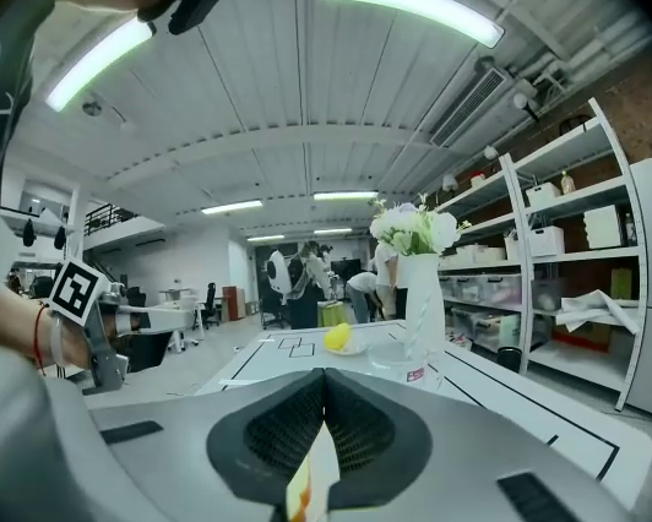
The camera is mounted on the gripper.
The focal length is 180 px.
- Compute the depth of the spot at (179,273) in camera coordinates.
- 5.0 m
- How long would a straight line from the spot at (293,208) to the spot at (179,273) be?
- 4.2 m
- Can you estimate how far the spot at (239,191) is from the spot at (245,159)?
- 1.1 m
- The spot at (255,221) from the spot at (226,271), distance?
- 1.8 m
